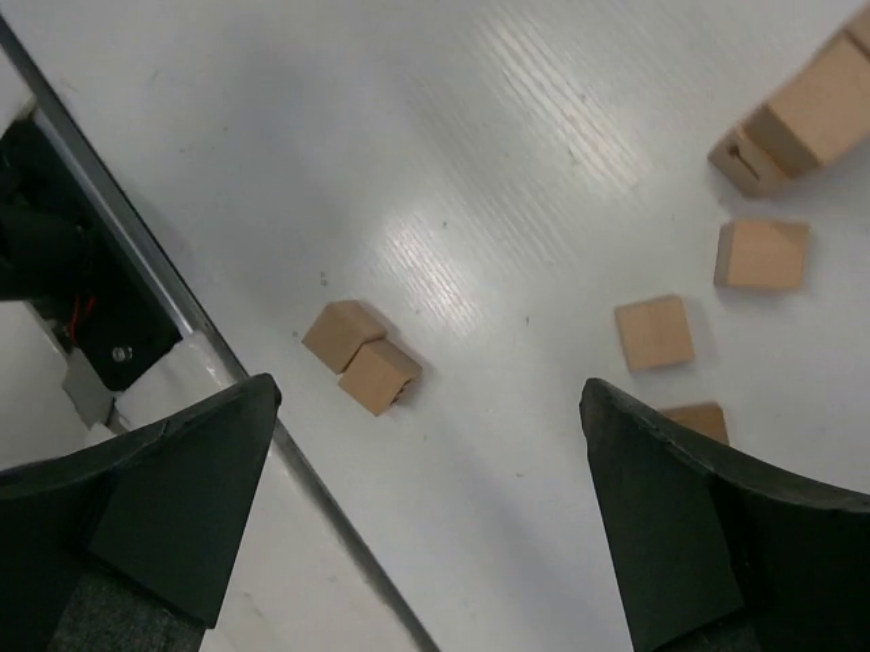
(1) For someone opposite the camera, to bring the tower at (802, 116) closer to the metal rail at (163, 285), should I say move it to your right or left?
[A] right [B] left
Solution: A
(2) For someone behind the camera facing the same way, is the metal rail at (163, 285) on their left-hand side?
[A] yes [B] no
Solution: A
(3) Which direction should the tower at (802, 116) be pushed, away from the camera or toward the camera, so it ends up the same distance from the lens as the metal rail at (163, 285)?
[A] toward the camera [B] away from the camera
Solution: B
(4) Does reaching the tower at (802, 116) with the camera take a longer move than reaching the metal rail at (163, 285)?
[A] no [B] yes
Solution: A
